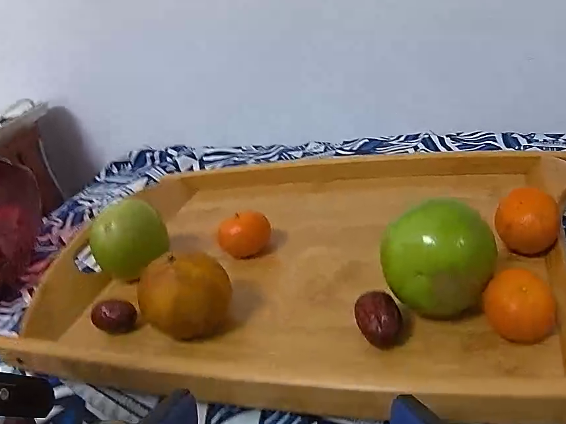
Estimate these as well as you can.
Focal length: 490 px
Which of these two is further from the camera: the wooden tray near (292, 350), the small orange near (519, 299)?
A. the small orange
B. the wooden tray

B. the wooden tray

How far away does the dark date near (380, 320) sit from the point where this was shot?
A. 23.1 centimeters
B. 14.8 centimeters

A. 23.1 centimeters

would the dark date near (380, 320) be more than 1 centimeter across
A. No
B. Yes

B. Yes

